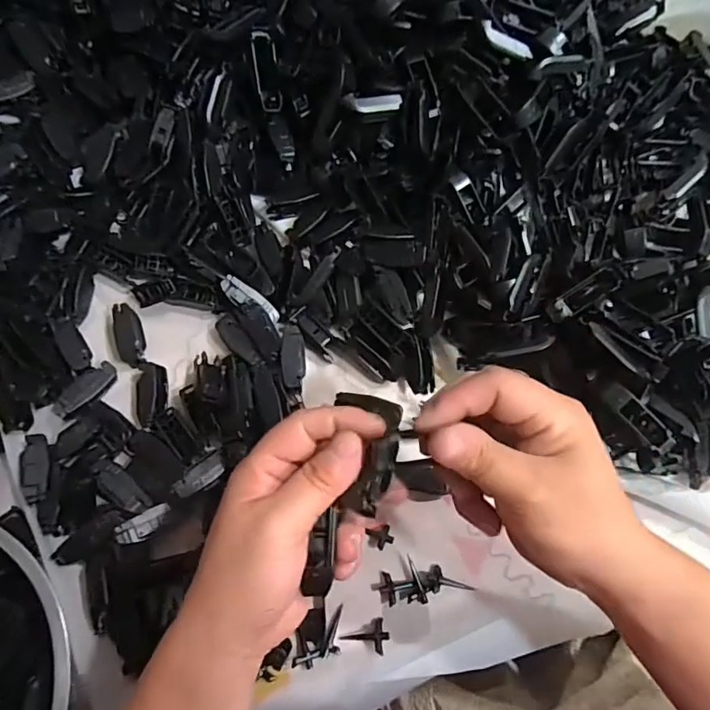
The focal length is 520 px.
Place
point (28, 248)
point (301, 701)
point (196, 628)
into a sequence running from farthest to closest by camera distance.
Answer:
point (28, 248) > point (301, 701) > point (196, 628)

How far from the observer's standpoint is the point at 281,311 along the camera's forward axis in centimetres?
39.6

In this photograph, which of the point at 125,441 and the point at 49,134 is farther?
the point at 49,134

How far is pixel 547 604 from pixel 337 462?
7.82 inches

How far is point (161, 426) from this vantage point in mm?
366

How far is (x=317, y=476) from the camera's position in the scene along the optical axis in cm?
22.5

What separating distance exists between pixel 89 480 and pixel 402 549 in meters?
0.22

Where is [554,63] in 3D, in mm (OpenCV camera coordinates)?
(144, -209, 382)

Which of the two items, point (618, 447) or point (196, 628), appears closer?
point (196, 628)

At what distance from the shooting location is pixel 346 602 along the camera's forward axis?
340 millimetres

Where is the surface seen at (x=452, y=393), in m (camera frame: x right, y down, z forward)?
(0.042, 0.017, 0.219)

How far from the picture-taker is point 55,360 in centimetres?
37.7

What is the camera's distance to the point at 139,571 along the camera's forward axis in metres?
0.33

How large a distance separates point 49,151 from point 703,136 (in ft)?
1.66

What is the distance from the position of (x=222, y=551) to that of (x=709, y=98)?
0.48 metres

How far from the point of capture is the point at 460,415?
0.22 meters

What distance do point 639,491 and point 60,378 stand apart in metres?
0.41

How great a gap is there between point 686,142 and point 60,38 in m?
0.51

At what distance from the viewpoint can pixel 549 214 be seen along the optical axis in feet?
1.34

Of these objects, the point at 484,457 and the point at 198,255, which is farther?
the point at 198,255

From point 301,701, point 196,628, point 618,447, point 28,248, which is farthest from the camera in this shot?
point 28,248

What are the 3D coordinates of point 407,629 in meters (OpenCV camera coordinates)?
(0.034, 0.181, 0.330)

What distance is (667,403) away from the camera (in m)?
0.34
